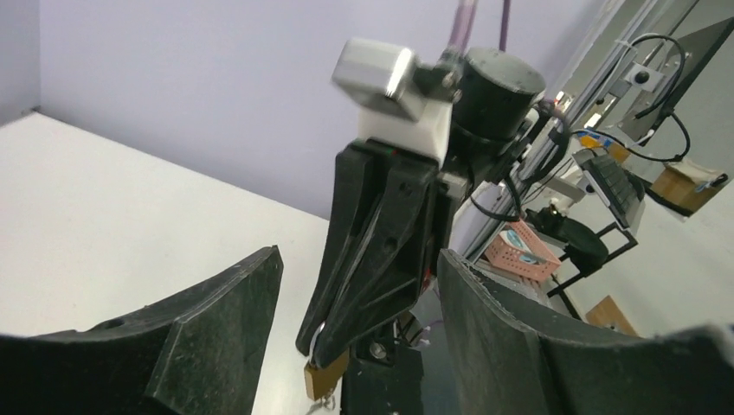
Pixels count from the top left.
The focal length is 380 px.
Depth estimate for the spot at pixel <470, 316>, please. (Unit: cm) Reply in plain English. It's roughly 9.9 centimetres from the lens.
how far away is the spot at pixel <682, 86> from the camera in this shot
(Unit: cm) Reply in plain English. About 58.3 centimetres.
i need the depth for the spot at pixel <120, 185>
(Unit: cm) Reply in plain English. Somewhere near 69.0 centimetres.
